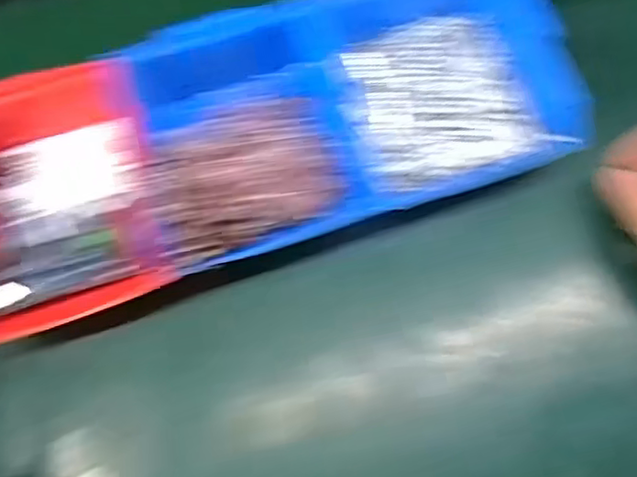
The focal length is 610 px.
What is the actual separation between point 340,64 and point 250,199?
110mm

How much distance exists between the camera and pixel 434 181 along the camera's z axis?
0.36 meters

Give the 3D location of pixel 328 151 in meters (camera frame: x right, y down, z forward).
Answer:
(0.007, -0.054, 0.376)

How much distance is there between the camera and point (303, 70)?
383mm

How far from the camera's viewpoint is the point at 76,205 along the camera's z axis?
35.7 cm

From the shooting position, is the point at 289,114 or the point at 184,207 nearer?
the point at 184,207

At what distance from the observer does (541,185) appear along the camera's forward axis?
1.309ft

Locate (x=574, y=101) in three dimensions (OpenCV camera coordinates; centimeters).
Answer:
(14.9, -8.0, 33.8)

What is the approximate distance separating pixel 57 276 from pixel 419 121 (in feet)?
0.75

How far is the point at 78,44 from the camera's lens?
76.0 cm

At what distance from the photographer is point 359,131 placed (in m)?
0.38

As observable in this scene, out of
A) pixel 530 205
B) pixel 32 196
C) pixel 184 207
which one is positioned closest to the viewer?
pixel 184 207

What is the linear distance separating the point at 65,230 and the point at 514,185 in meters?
0.28

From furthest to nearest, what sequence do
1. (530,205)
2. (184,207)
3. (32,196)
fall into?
(530,205)
(32,196)
(184,207)

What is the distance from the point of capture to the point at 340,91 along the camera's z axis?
15.18 inches

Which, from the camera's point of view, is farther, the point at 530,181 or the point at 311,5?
the point at 530,181

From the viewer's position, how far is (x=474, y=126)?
1.208ft

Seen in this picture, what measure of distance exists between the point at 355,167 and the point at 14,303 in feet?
0.67

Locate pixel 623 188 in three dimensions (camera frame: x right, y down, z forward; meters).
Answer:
(0.174, -0.029, 0.334)

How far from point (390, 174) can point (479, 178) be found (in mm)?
54

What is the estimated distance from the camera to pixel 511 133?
35.7 cm

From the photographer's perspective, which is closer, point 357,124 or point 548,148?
point 548,148

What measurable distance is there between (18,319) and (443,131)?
0.27 metres
